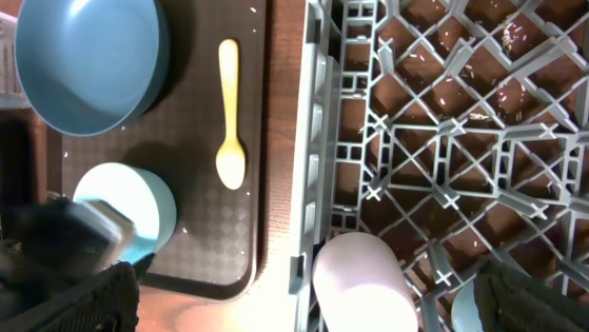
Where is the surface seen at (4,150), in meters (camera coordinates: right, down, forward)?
(-0.371, -0.020, 0.439)

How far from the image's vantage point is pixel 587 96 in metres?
0.264

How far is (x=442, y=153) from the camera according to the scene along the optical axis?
12.16 inches

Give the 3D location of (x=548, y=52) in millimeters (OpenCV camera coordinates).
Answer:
(187, -84, 247)

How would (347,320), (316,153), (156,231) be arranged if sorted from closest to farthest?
(347,320) < (316,153) < (156,231)

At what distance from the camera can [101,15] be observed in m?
0.419

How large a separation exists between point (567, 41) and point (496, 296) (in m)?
0.272

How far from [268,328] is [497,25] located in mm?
372

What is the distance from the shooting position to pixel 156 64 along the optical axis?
0.358m

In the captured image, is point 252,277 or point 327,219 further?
point 252,277

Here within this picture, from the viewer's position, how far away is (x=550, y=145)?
0.280 metres

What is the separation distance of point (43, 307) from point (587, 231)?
361 millimetres

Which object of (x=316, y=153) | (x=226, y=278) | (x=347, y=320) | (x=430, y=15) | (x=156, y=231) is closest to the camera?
(x=347, y=320)

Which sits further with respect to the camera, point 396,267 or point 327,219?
point 327,219

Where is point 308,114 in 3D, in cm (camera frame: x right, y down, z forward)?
(1.0, -3.8, 25.3)

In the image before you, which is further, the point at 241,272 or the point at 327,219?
the point at 241,272

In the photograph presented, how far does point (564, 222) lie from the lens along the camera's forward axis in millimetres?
280

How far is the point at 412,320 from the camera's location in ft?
0.704

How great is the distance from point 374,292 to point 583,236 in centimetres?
20.2

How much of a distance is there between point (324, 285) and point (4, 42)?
1.547ft

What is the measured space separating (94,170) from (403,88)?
0.337m

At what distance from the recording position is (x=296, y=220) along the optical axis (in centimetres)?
25.8

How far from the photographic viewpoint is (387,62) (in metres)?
0.284
